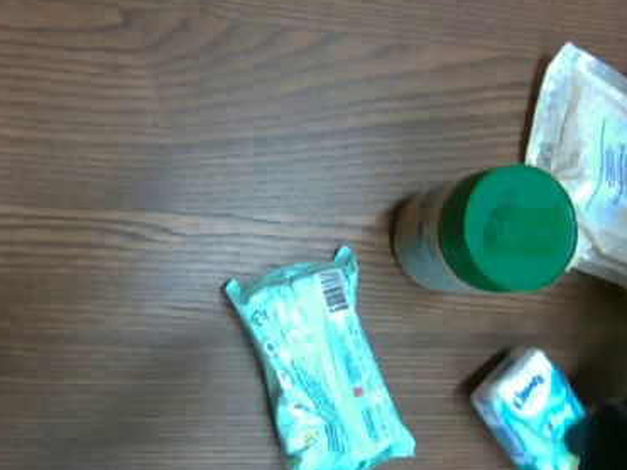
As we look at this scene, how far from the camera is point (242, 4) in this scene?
346 mm

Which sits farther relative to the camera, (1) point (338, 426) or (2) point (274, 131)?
(2) point (274, 131)

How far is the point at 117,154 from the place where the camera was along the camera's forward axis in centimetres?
31.5

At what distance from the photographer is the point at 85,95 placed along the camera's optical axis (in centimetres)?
31.2

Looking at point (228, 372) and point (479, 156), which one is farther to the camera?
point (479, 156)

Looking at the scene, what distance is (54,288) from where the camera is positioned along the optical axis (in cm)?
29.8

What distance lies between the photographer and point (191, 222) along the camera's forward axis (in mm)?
324

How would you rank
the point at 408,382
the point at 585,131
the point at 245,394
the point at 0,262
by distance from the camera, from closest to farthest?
the point at 0,262
the point at 245,394
the point at 408,382
the point at 585,131

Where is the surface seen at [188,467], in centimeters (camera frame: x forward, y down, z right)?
(31.1, 13.5, -7.3)

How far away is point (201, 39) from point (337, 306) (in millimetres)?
183

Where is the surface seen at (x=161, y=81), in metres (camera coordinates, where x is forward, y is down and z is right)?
(0.326, -0.093, -0.093)

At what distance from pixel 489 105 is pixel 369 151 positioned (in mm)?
95

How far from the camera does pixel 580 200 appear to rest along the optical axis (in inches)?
14.73

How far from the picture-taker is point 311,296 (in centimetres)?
31.8

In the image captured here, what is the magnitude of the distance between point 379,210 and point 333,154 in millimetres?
46

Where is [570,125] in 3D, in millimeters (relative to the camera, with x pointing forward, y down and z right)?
(386, -73, 170)

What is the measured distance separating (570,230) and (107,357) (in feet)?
0.854

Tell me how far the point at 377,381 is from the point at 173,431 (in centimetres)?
12.2

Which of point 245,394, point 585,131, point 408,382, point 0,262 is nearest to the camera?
point 0,262

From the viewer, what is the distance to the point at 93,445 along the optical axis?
0.297m

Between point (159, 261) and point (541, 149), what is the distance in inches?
10.44

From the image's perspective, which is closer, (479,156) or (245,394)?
(245,394)

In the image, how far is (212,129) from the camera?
333 millimetres
